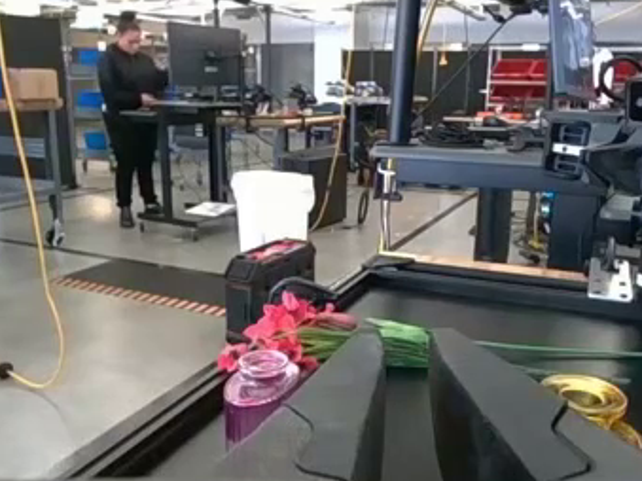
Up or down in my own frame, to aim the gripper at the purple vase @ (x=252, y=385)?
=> Down.
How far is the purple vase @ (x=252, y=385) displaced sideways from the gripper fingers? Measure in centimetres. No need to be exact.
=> Left: 8 centimetres.
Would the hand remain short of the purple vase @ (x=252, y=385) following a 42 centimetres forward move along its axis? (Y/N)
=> N.
